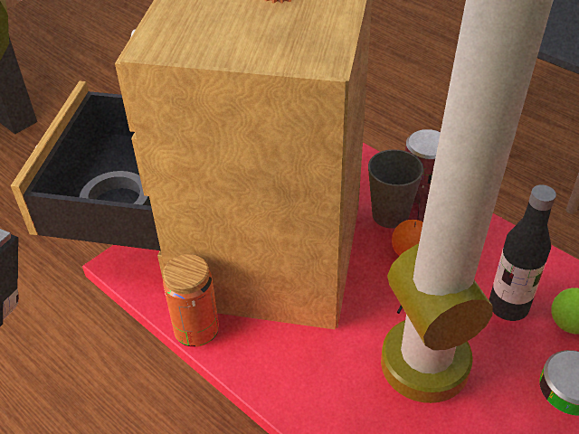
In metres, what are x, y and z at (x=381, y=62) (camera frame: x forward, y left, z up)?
(2.635, -0.328, 0.551)

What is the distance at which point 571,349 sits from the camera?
1.047 m

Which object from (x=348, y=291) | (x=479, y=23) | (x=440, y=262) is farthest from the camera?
(x=348, y=291)

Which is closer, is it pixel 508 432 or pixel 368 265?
pixel 508 432

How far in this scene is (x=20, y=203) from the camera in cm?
102.2

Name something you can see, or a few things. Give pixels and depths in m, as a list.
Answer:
- jar (191, 300): 0.981 m
- cup (393, 197): 1.157 m

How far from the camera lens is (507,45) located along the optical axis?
0.628 meters

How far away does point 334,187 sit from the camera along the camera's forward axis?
878 mm

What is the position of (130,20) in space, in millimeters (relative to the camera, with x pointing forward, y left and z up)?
(2874, 618, 766)

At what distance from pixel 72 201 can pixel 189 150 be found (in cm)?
22.1

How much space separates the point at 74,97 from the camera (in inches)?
44.74

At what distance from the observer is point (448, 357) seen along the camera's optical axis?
96.5 cm

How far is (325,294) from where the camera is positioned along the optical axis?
1.025 metres

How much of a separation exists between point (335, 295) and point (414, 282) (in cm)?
15.9

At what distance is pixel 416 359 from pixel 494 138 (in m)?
0.378

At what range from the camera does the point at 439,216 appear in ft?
2.595

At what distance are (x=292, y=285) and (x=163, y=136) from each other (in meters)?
0.288

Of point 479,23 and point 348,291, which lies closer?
point 479,23
